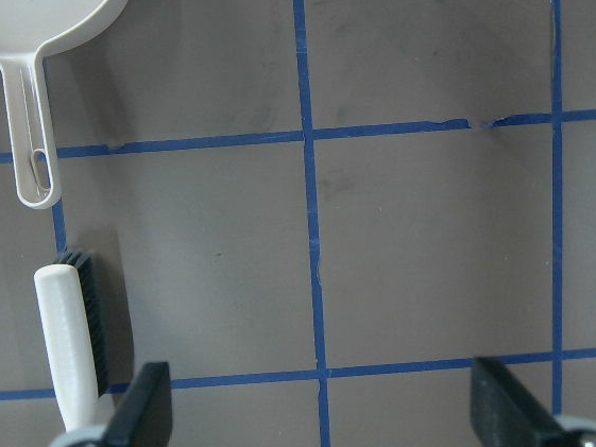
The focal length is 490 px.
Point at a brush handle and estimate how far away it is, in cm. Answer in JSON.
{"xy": [58, 288], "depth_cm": 42.1}
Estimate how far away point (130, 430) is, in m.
0.109
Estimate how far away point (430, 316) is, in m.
0.486
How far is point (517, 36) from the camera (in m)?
0.455
